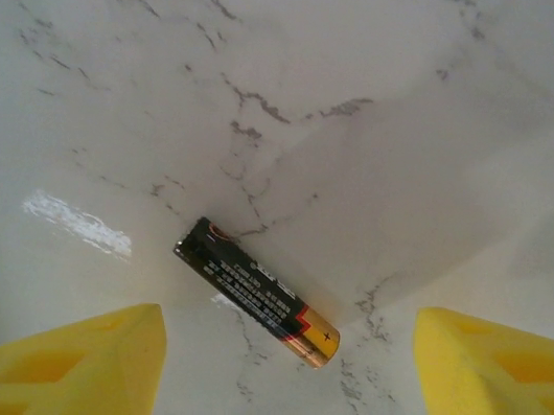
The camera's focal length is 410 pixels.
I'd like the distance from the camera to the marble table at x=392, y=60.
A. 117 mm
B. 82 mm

B

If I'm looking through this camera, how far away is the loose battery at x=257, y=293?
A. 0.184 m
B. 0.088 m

B

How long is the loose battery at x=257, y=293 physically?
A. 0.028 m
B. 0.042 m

B

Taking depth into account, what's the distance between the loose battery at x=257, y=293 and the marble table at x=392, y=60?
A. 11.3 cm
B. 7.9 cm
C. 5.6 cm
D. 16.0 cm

C

